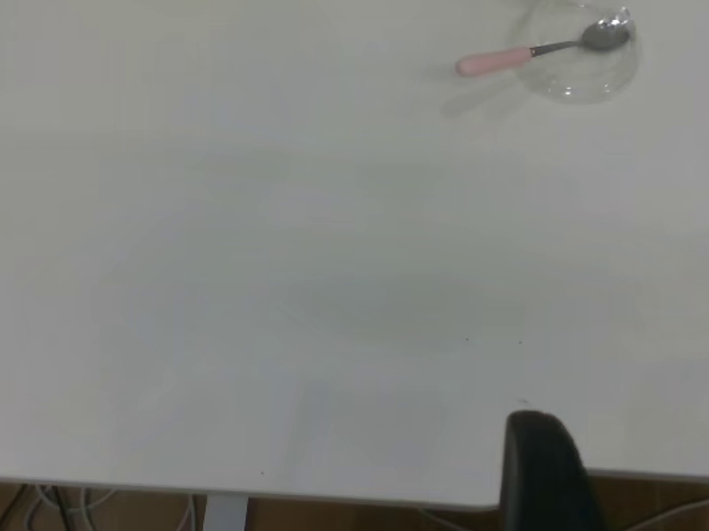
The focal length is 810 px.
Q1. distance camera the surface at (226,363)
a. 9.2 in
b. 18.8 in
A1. b. 18.8 in

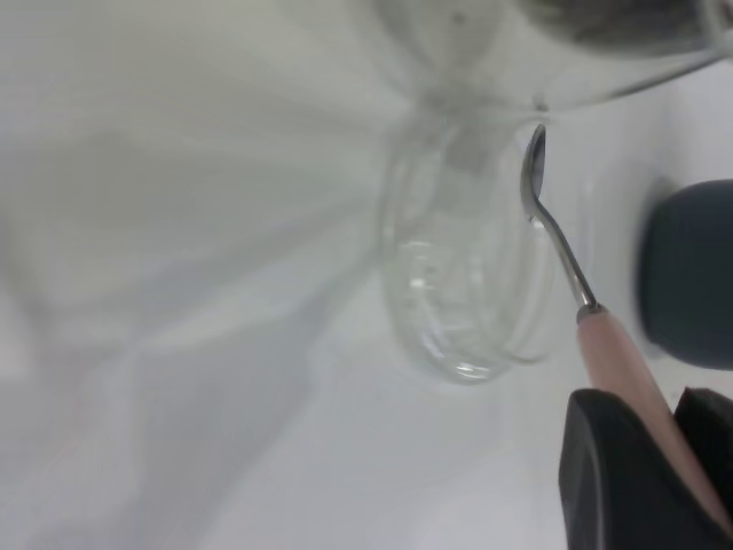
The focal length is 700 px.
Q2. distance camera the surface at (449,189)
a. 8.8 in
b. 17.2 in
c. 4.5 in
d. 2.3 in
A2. a. 8.8 in

